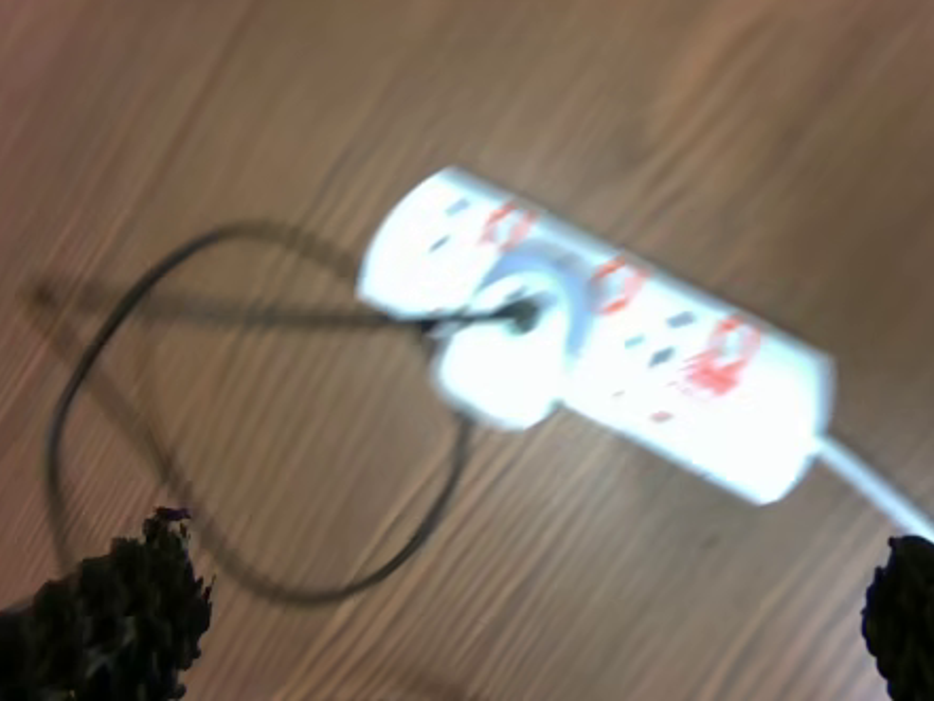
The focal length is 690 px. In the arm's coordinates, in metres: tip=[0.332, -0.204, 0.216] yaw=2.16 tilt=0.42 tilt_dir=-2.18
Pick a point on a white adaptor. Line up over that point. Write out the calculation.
White adaptor: at (638, 352)
Going straight down, the gripper lands at: (628, 381)
Error right in the image ≈ 0.005 m
Error up in the image ≈ 0.012 m
Image right, in the arm's axes = (cos(yaw), sin(yaw)) = (cos(2.16), sin(2.16)) = (-0.556, 0.831)
Image up, in the arm's axes = (-sin(yaw), cos(yaw)) = (-0.831, -0.556)
Move = error right · image right + error up · image up = 0.005 · (-0.556, 0.831) + 0.012 · (-0.831, -0.556) = (-0.013, -0.003) m
New position = tip + move = (0.332, -0.204) + (-0.013, -0.003) = (0.319, -0.207) m
Length of the move = √((-0.013)² + (-0.003)²) = 0.013 m
Lined up before moving (within 0.02 m)? 0.013 < 0.02, so yes
